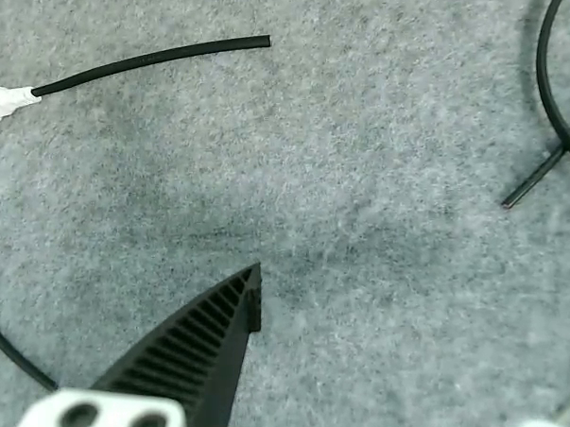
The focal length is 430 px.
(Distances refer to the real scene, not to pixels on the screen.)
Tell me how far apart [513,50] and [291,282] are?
0.423 ft

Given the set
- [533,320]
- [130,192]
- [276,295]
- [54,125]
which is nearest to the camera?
[533,320]

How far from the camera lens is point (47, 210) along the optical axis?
0.218 meters

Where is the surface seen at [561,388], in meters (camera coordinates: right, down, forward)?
(0.092, 0.058, 0.143)

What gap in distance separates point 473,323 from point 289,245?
0.075 metres

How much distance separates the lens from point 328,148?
0.603 ft

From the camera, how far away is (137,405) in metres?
0.074

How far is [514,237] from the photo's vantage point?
0.517 ft

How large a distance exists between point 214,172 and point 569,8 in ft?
0.528

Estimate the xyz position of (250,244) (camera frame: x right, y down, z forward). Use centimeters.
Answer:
(-1.5, 1.3, 18.4)

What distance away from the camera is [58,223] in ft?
0.702

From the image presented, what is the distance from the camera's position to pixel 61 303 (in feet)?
0.668

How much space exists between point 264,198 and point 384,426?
99 millimetres

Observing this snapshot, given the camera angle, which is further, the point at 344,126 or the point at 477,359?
the point at 344,126

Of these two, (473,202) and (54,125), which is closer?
(473,202)

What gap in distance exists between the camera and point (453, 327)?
15.6 centimetres

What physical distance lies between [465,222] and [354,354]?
0.065 m

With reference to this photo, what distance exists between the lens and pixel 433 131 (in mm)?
173

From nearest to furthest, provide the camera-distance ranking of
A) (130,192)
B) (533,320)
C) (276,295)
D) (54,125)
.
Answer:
(533,320) → (276,295) → (130,192) → (54,125)

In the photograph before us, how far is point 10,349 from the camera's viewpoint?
20.4 centimetres

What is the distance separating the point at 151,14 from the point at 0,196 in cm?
12.7

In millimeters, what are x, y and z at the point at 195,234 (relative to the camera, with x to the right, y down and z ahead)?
(-41, 10, 192)
